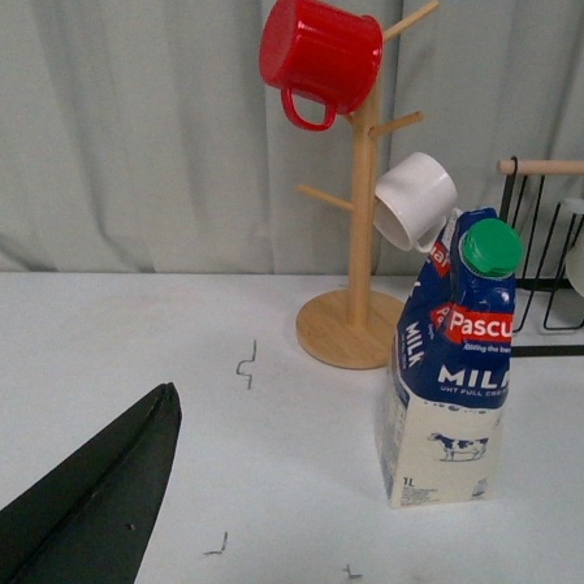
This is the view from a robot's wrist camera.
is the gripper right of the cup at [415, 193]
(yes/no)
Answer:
No.
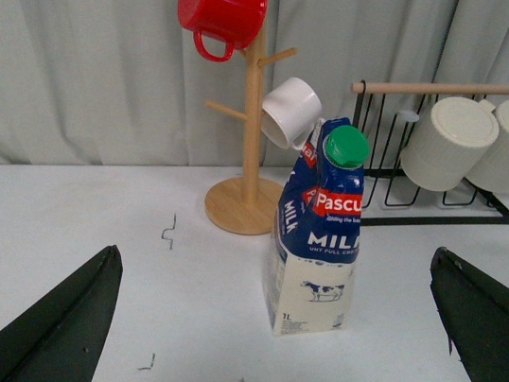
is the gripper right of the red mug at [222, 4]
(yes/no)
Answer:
Yes.
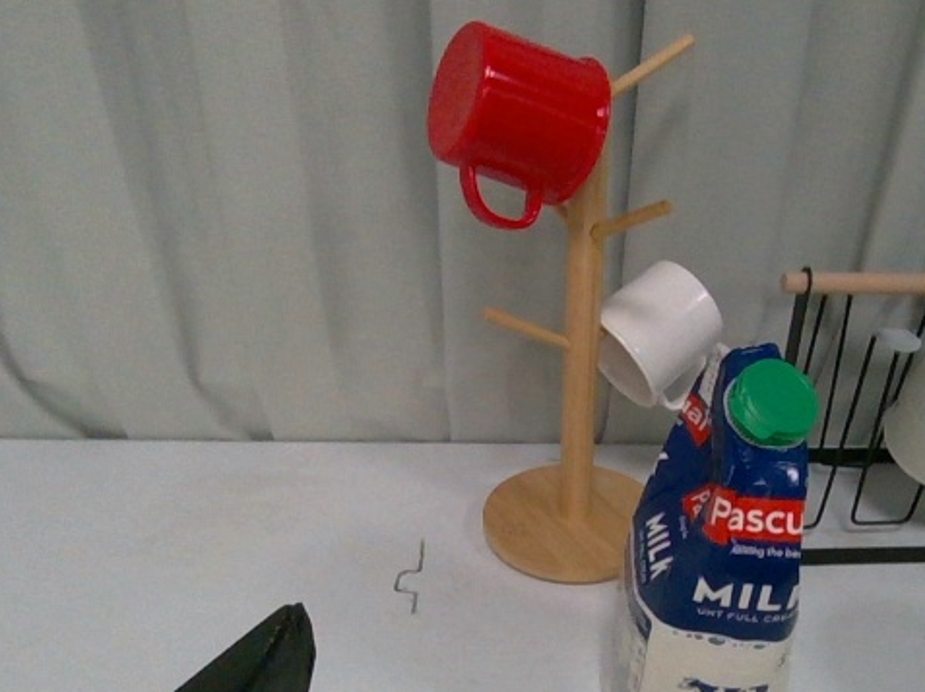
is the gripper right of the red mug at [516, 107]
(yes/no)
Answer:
Yes.
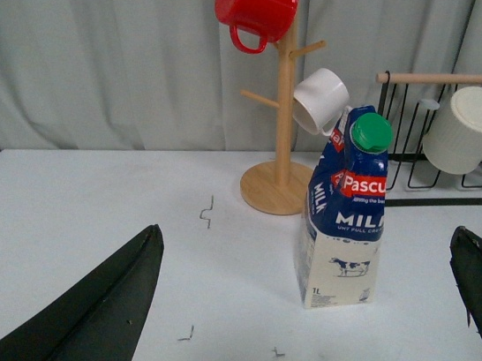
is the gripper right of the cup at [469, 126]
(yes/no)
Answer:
No.
